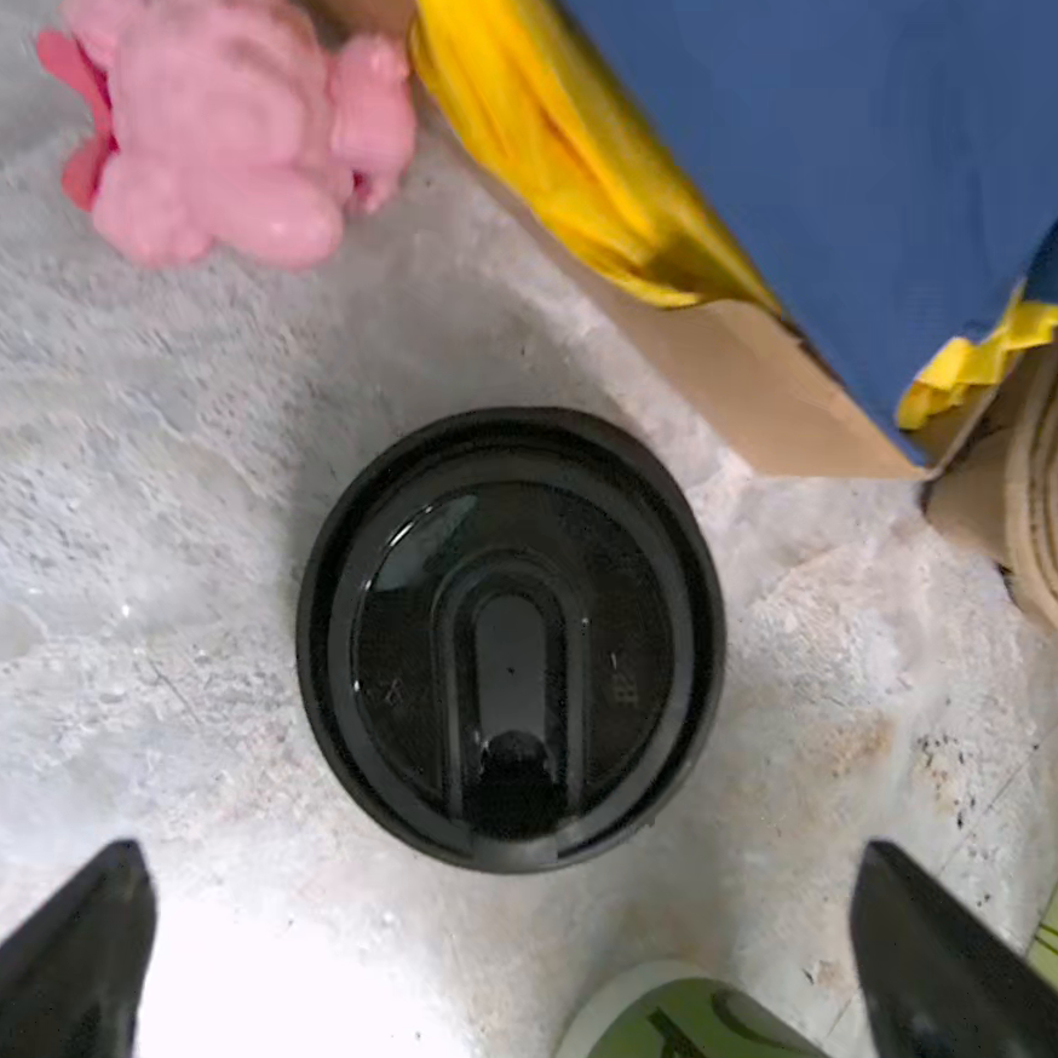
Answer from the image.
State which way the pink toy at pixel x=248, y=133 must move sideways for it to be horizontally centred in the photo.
Right.
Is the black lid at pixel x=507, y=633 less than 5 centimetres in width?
No.
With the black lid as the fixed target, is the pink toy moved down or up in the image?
Down.
